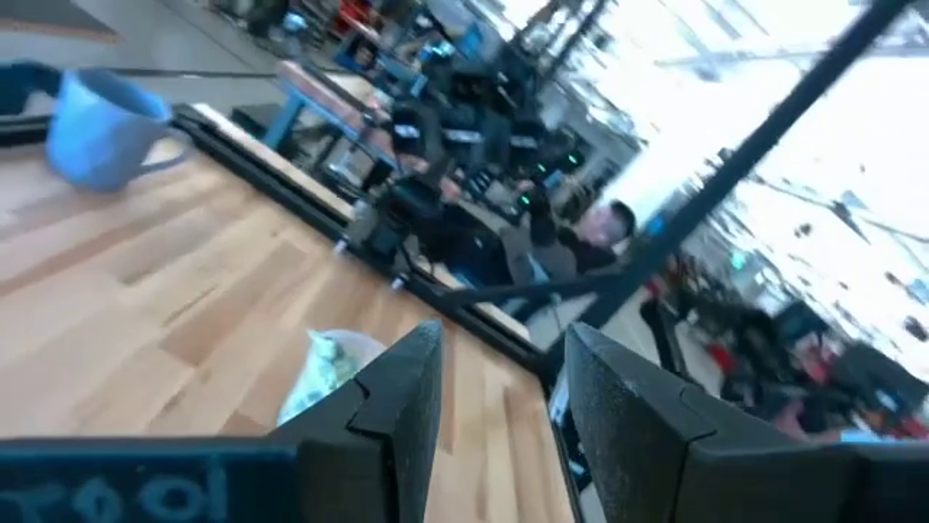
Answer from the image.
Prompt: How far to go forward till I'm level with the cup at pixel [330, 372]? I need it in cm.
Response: 22.0

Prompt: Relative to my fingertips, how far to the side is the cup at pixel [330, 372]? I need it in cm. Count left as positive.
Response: 11.8

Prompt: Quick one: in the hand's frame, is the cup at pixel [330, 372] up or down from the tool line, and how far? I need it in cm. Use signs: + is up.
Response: -14.8

